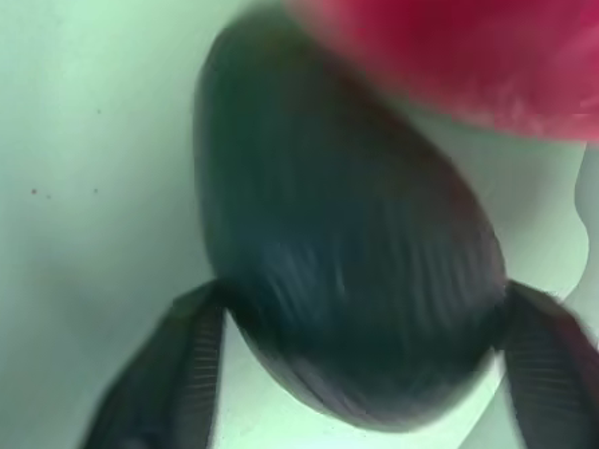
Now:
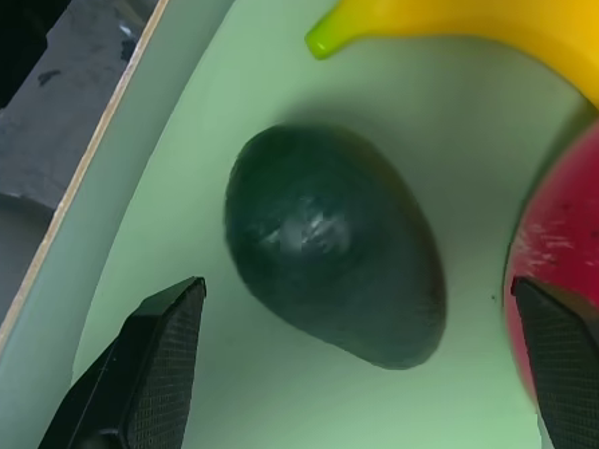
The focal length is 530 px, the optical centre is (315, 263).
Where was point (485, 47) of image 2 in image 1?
out of view
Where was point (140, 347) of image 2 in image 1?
on the gripper
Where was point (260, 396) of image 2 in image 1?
[183, 248]
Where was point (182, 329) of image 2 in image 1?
on the gripper
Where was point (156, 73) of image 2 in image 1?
out of view
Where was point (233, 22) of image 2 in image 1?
out of view
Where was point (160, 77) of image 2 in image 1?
out of view
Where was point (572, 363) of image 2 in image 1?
on the gripper
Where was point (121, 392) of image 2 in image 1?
on the gripper
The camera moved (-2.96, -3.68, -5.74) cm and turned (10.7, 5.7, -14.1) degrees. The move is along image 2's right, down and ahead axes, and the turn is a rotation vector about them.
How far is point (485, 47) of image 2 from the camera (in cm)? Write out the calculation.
In image 1: out of view, so can't triangulate
Depth ≈ 20.3 cm
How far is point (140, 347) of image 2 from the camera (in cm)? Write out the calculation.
In image 1: it moves with the camera, so can't triangulate
Depth ≈ 9.6 cm
